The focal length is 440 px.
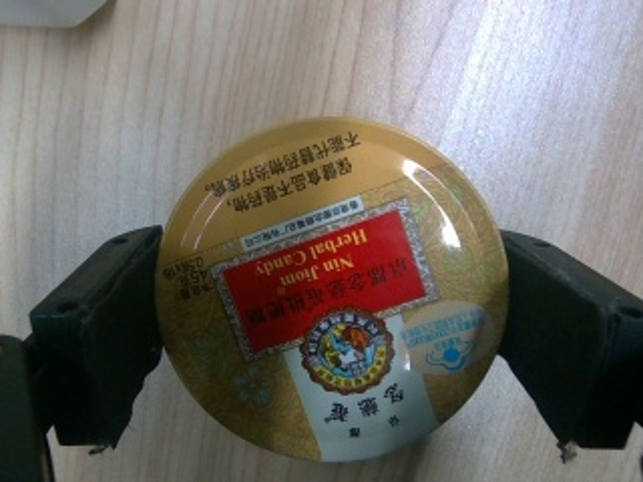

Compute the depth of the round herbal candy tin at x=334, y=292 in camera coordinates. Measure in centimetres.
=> 7.5 cm
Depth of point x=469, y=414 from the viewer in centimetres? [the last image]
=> 11.4 cm
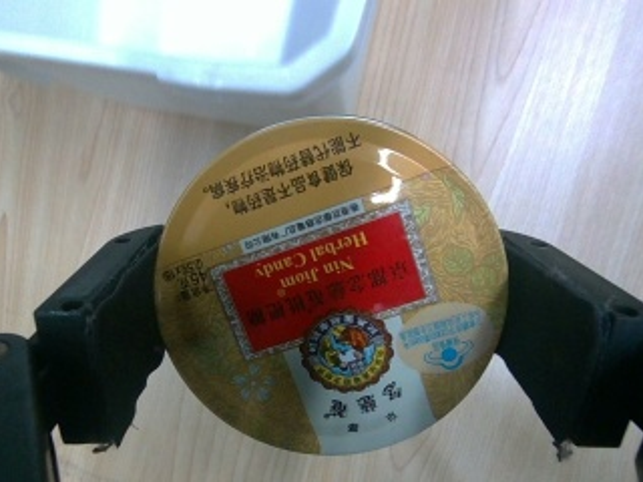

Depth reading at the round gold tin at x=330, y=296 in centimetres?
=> 8.0 cm
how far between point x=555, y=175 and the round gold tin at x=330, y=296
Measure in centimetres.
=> 19.1 cm
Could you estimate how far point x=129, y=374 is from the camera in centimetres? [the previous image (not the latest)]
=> 7.4 cm
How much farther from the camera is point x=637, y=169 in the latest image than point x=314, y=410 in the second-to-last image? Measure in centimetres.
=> 14.5 cm
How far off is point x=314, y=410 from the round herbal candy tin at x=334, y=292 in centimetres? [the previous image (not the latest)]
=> 2.2 cm
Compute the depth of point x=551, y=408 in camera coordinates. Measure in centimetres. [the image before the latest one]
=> 7.7 cm
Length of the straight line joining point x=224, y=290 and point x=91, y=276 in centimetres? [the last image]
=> 2.3 cm
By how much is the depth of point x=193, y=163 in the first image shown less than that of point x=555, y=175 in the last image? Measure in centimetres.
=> 12.1 cm
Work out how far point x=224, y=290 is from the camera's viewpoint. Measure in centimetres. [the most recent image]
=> 8.0 cm
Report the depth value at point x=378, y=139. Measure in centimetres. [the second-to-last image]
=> 7.1 cm
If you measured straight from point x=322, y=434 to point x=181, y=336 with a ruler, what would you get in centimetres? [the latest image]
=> 3.4 cm
